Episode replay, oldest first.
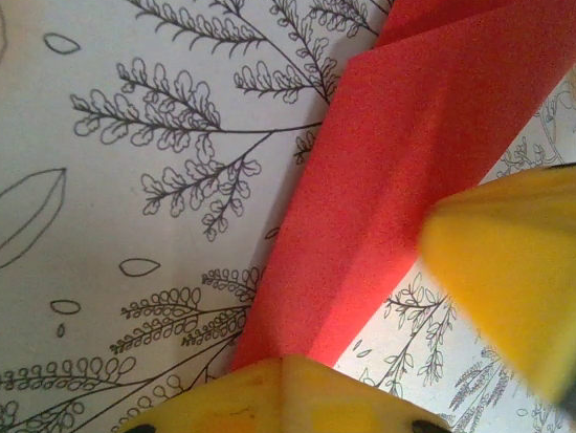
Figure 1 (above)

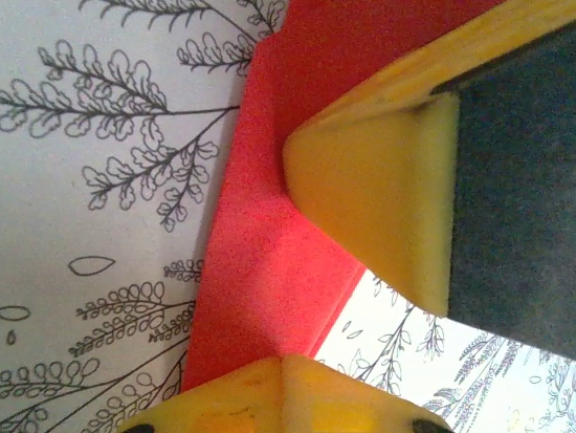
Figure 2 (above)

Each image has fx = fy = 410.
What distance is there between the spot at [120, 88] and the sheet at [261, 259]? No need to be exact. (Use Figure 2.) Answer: ~42mm
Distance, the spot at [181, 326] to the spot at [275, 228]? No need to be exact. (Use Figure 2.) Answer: ~28mm
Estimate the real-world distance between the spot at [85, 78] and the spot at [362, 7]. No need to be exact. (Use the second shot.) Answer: ~62mm
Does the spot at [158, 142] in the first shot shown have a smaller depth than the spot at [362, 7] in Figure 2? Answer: Yes
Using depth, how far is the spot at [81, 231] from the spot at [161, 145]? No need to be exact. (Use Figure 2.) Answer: ~20mm
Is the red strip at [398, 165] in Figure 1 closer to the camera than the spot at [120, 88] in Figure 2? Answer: No
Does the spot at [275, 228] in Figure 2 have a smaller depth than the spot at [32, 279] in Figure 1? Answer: No
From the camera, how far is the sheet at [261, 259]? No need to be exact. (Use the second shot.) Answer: ~86mm
